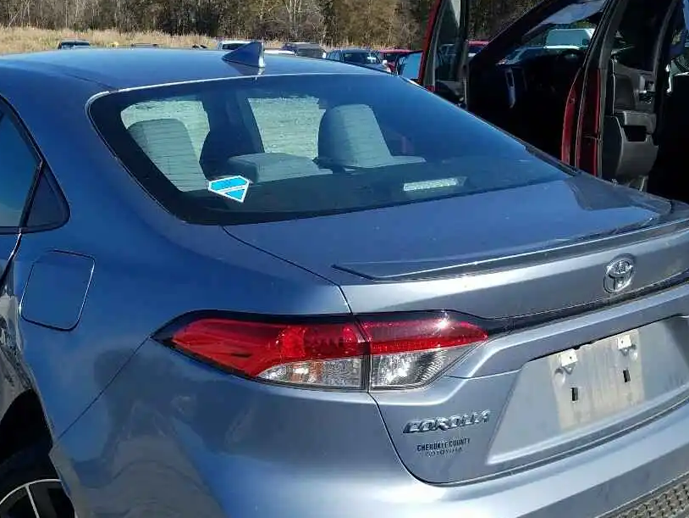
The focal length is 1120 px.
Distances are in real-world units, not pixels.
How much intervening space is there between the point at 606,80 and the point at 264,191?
321 centimetres

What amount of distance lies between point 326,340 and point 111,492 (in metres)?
0.63

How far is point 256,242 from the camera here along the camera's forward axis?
95.6 inches

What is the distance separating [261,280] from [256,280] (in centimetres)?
1

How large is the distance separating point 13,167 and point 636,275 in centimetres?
163

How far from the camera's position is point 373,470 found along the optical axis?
7.29ft

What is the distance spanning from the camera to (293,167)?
9.72 feet

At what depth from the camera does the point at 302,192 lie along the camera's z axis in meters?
2.79

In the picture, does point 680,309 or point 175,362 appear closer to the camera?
point 175,362

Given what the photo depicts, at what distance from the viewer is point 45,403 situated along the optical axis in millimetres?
2564

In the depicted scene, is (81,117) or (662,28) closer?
(81,117)

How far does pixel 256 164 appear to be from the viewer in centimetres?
291

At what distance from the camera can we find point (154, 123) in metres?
2.96

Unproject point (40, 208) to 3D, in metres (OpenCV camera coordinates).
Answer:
(-0.78, -0.13, 2.81)

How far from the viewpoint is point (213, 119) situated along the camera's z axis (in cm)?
313

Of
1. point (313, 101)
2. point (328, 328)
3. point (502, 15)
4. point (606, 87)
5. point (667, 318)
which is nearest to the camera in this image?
point (328, 328)

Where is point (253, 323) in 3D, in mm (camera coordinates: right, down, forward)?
(-182, 128, 2221)

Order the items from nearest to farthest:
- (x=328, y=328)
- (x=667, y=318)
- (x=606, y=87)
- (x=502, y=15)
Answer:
(x=328, y=328) < (x=667, y=318) < (x=606, y=87) < (x=502, y=15)

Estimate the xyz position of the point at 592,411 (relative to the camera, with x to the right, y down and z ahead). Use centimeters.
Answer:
(55, 34, 257)

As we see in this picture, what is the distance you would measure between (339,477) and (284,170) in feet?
3.22

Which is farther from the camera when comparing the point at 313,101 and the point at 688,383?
the point at 313,101

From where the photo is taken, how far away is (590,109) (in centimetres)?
556

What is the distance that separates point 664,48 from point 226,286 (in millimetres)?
4226
